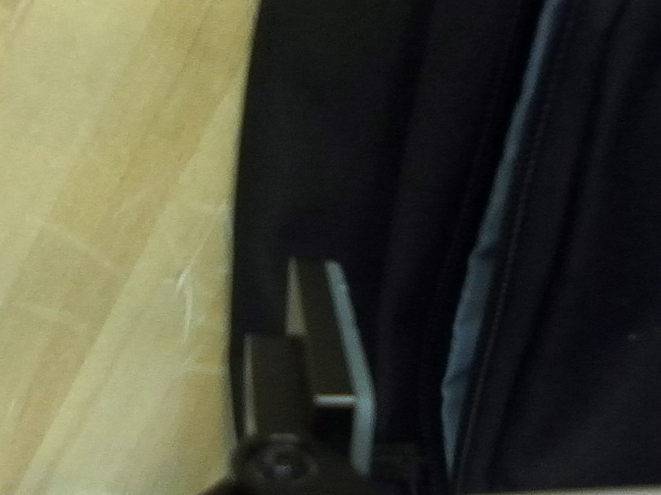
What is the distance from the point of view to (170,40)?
9.41 inches

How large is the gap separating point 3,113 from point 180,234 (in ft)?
0.196

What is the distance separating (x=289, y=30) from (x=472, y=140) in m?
0.057

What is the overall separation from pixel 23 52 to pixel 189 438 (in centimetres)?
12.2

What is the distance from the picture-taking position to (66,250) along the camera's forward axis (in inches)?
9.28

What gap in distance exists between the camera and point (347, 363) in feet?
0.386

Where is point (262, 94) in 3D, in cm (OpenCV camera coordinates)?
(-1.9, -4.1, 25.1)

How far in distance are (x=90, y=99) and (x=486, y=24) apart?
0.103 m

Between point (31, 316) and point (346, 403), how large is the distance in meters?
0.148

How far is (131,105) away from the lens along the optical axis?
237mm

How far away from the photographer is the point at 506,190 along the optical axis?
25.2cm

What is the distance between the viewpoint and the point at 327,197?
256mm

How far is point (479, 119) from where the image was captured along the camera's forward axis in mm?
249

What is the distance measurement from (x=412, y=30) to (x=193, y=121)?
63mm

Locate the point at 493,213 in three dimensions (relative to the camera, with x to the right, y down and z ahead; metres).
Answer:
(0.043, -0.009, 0.253)

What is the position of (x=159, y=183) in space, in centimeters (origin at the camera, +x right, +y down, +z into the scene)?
(-4.6, -1.7, 24.7)

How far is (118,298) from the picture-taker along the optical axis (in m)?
0.248

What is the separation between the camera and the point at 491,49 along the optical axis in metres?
0.246
